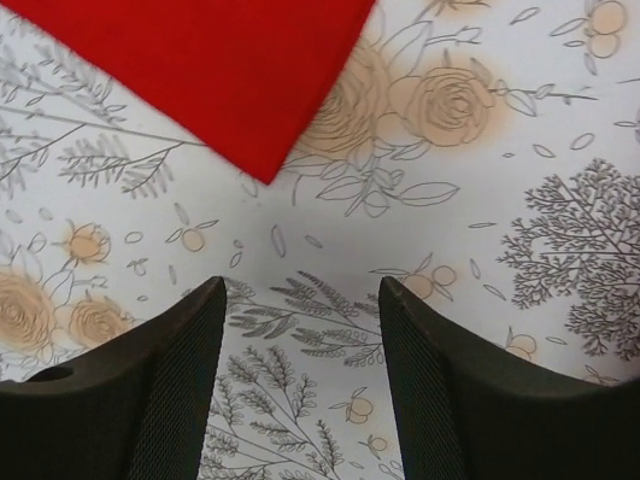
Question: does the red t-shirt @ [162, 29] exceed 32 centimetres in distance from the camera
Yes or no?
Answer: No

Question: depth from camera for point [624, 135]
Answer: It's about 15.5 centimetres away.

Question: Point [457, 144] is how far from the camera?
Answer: Somewhere near 16.2 centimetres.

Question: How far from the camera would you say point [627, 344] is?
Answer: Roughly 17.8 centimetres.

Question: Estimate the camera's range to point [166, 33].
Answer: The camera is 16.1 centimetres from point [166, 33].

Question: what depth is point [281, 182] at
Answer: Close to 17.5 centimetres.

